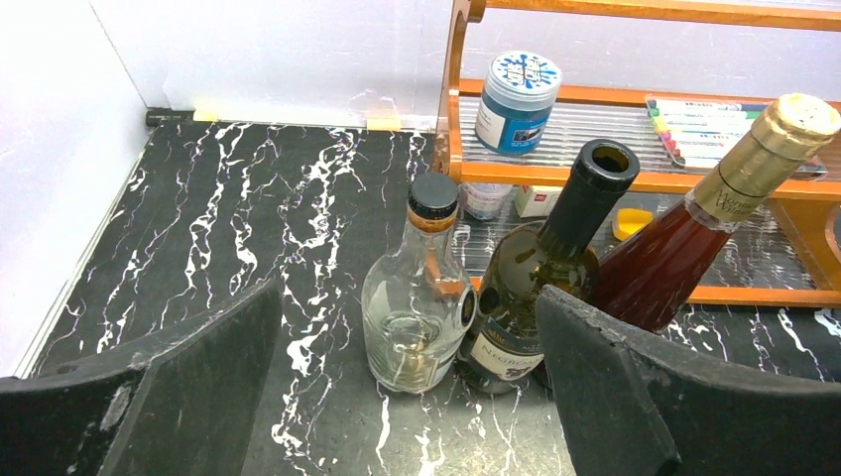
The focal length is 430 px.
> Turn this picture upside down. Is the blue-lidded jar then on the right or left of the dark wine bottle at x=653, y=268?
right
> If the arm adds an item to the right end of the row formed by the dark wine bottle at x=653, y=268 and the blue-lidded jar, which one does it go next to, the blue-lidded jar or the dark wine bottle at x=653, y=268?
the dark wine bottle
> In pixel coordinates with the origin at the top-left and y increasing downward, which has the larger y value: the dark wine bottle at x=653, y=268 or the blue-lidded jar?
the dark wine bottle
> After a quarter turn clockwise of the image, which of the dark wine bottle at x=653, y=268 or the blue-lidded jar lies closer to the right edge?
the blue-lidded jar
